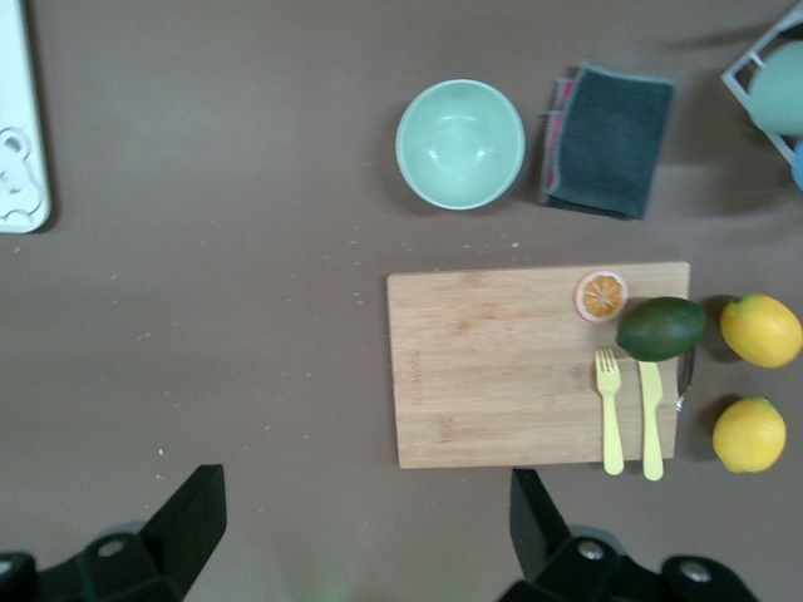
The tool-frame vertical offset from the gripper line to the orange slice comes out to 1.0 in up.
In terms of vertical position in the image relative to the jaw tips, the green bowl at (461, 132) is further up.
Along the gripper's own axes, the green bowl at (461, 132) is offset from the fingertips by 2.8 in right, 7.7 in up and 14.1 in forward.
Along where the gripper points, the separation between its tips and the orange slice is 14.4 in.
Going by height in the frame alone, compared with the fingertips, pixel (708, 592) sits lower.
